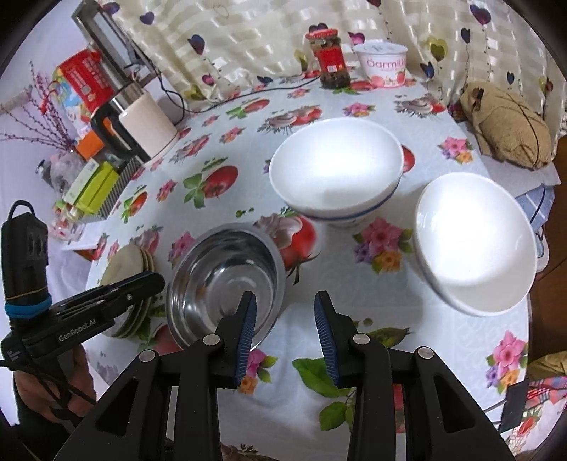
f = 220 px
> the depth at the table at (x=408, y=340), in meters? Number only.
0.138
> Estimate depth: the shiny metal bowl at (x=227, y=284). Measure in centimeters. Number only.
22.3
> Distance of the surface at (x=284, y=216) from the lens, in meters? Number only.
0.240
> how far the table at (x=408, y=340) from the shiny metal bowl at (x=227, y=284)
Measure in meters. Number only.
0.182
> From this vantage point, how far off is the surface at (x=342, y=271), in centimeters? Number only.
18.7
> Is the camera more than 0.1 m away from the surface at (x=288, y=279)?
Yes
